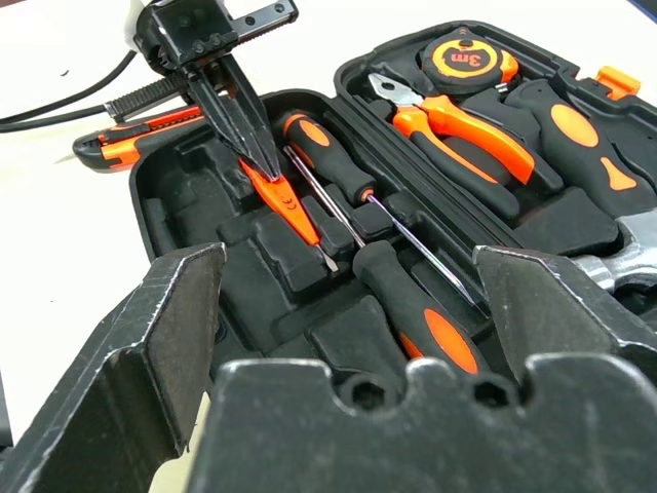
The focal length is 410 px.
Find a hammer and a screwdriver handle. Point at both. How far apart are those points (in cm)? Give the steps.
Hammer: at (580, 153), depth ≈ 22.4 cm
Screwdriver handle: at (427, 333), depth ≈ 17.6 cm
Offset in the image plane ≈ 13.1 cm
Depth offset = 22.4 - 17.6 = 4.8 cm
Distance = sqrt(offset in the image plane^2 + depth offset^2) = sqrt(13.1^2 + 4.8^2) = 14.0 cm
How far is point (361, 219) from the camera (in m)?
0.218
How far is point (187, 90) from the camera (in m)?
0.264
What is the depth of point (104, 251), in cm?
25.0
